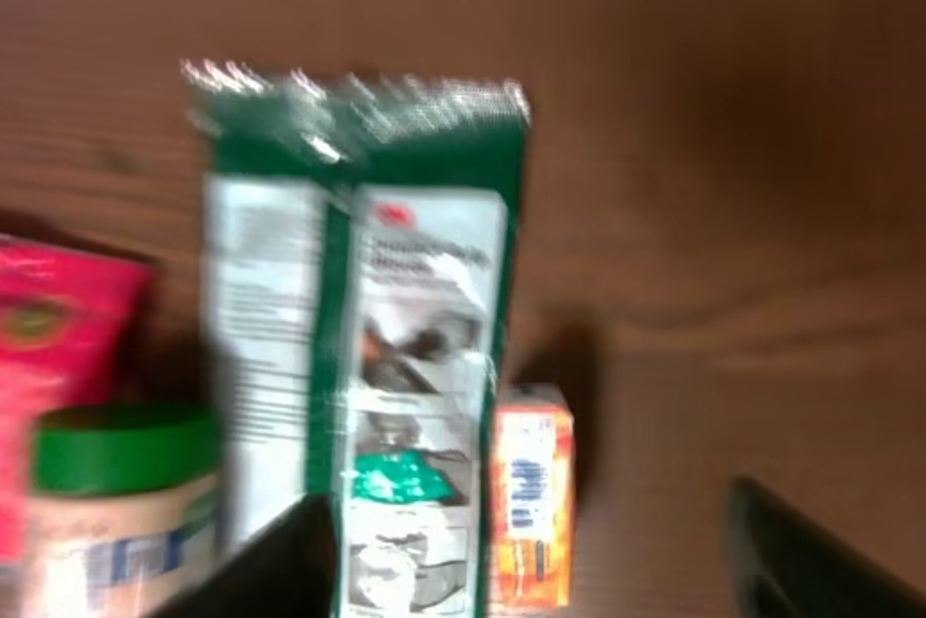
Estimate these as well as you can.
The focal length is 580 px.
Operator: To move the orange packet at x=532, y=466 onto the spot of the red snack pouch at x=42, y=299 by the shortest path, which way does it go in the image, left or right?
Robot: Left
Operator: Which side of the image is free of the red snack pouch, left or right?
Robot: Right
